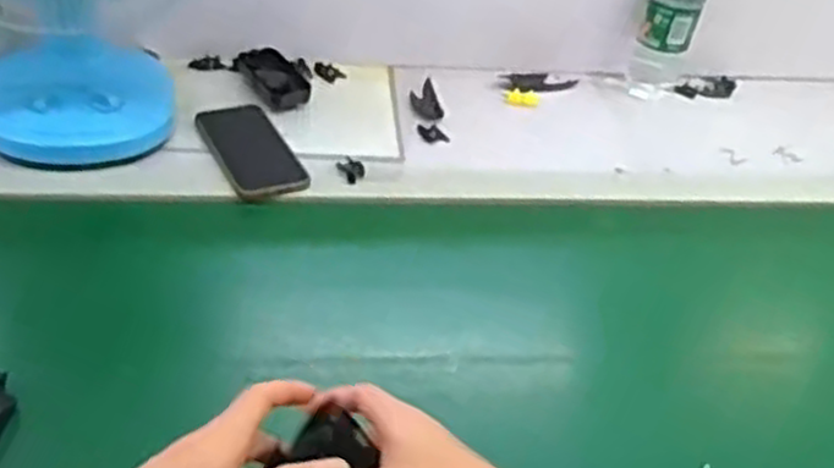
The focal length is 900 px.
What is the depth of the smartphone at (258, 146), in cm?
94.5
